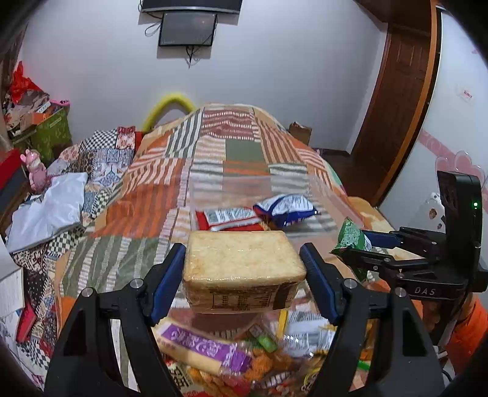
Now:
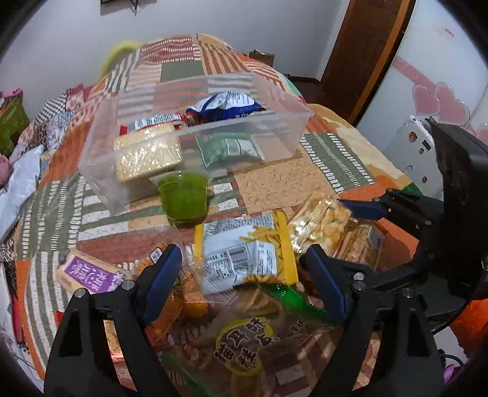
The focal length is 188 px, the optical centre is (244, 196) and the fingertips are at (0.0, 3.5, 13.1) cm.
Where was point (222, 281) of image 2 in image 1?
[299, 350]
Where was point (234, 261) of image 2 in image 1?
[309, 339]
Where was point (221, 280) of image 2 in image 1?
[298, 350]
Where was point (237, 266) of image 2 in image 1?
[310, 342]
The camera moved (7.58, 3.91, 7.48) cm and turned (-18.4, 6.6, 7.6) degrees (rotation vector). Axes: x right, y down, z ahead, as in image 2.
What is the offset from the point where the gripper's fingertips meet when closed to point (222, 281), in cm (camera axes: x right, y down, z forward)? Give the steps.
In image 1: (299, 350)
Lens distortion: too large to triangulate
Depth ≈ 11.9 cm
Right of the camera ≈ -1.5 cm
Down from the camera ≈ 5.8 cm
From the fingertips = (right, down, depth) - fingertips = (-1.5, 5.8, 11.9) - (0.0, 3.5, 13.1) = (-1.5, 2.3, -1.2) cm
If I closed now, would that point be between the fingertips? no
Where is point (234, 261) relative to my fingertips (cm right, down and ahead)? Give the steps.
In image 1: (309, 339)
Lens distortion: too large to triangulate
Depth ≈ 12.2 cm
Right of the camera ≈ -0.7 cm
Down from the camera ≈ 4.4 cm
From the fingertips = (right, down, depth) - fingertips = (-0.7, 4.4, 12.2) - (0.0, 3.5, 13.1) = (-0.7, 0.9, -0.9) cm
If I closed now, would that point be between the fingertips? yes
